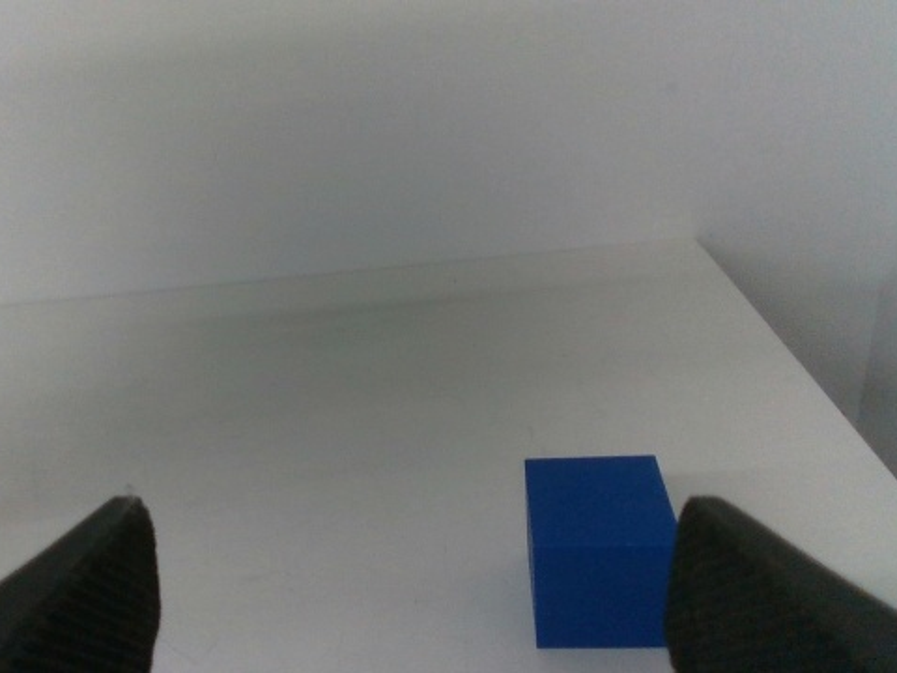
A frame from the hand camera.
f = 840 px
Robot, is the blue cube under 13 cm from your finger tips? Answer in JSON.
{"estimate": false}

